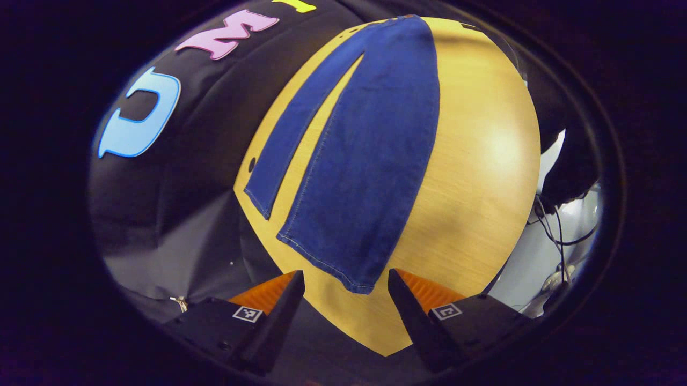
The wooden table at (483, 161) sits 12 centimetres from the camera.
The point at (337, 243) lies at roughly 21 centimetres from the camera.
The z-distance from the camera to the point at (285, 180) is 32 centimetres.
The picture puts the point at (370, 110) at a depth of 22 centimetres.
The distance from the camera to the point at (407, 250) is 16 centimetres.
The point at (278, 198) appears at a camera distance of 32 centimetres.
